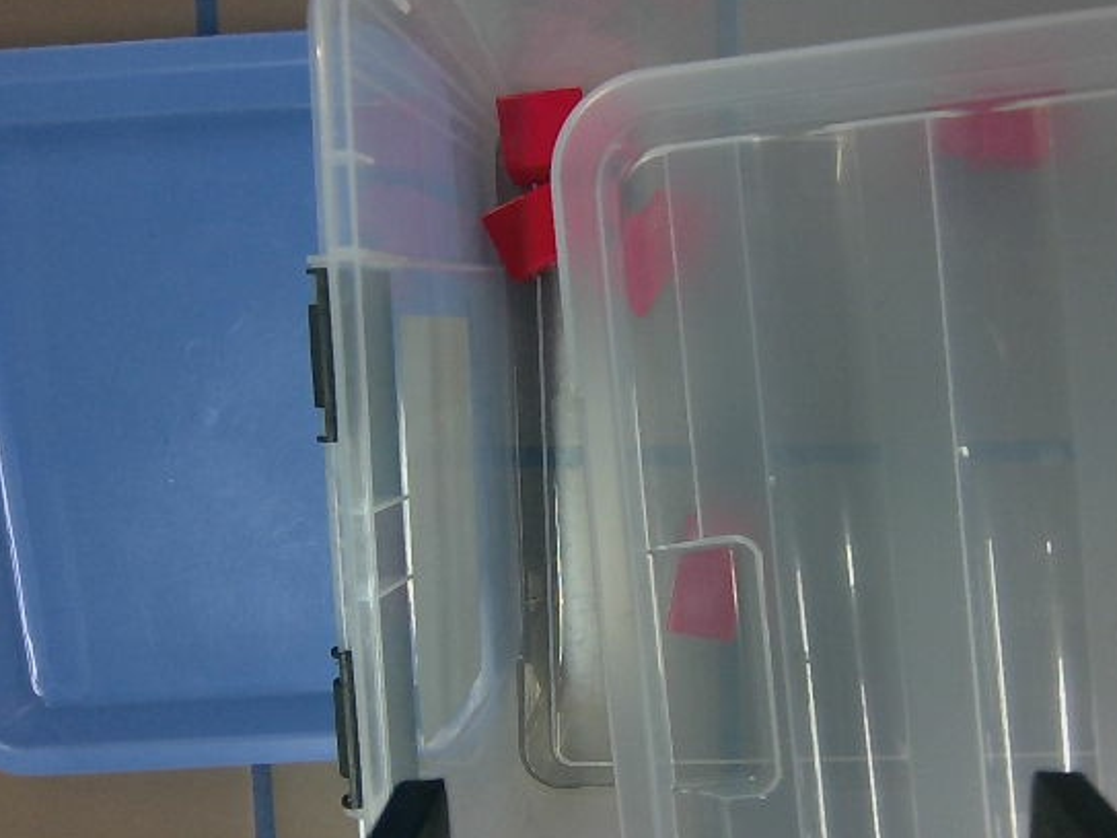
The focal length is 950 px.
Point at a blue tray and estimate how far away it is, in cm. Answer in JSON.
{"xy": [167, 622], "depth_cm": 47.2}
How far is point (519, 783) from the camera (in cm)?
48.0
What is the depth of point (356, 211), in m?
0.283
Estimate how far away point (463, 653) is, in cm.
38.4
